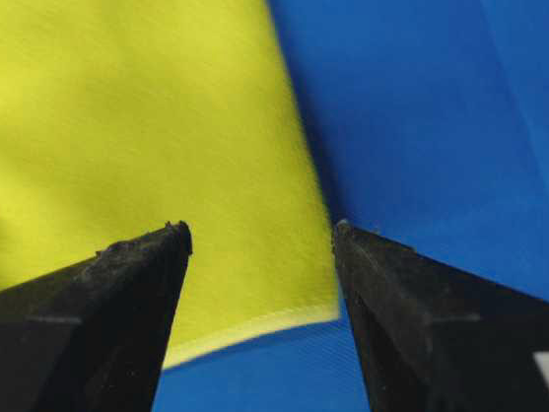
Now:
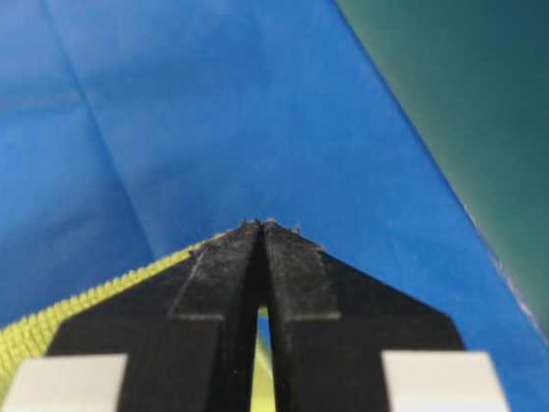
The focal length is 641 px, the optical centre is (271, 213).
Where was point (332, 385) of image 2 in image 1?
on the gripper
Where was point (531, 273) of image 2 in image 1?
out of view
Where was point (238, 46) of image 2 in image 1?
out of view
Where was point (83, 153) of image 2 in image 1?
out of view
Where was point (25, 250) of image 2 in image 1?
out of view
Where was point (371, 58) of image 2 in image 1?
out of view
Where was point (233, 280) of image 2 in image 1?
on the gripper
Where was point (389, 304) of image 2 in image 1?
on the gripper
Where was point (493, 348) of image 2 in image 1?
out of view
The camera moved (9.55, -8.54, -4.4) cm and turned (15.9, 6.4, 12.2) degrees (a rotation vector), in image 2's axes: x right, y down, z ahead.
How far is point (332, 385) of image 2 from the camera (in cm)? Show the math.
In image 1: it moves with the camera, so can't triangulate
Depth: about 7.9 cm
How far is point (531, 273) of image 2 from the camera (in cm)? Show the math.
In image 1: out of view, so can't triangulate
Depth: about 35.9 cm
